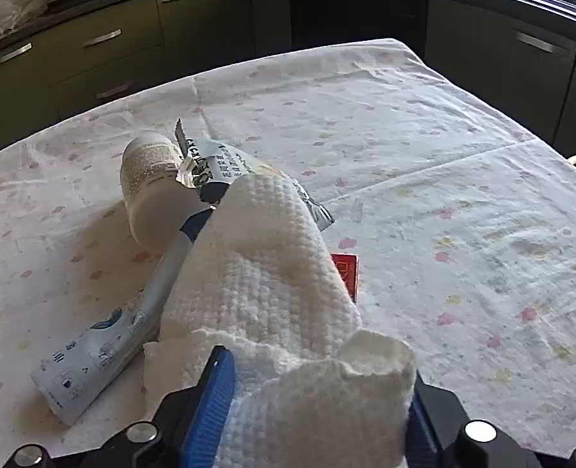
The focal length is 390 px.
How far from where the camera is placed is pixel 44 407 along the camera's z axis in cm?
15.1

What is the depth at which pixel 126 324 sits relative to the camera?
0.165 meters

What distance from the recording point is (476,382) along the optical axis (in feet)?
0.497

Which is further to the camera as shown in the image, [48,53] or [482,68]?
[48,53]

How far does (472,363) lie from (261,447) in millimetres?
115

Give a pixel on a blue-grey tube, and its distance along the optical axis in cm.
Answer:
[103,352], 15.5 cm

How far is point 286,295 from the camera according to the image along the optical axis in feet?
0.461

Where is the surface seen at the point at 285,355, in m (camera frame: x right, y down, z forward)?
(-0.001, 0.039, 0.123)

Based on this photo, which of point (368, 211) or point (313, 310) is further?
point (368, 211)

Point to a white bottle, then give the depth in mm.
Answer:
(152,189), 197 mm

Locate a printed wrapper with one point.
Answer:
[219, 165]

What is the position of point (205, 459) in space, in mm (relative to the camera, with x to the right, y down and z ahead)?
(-19, 50, 77)

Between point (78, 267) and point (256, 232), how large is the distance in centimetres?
13.6

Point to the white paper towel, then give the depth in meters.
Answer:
(269, 327), 0.133 meters

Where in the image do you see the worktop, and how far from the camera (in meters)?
(499, 251), 0.209 meters

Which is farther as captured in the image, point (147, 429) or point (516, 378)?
point (516, 378)

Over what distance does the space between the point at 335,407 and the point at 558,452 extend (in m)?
0.120

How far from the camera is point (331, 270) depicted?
14.4cm

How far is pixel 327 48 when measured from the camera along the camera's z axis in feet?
1.405

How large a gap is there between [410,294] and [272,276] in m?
0.083

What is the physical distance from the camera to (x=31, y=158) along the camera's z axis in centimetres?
30.8

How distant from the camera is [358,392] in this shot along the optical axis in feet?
0.290
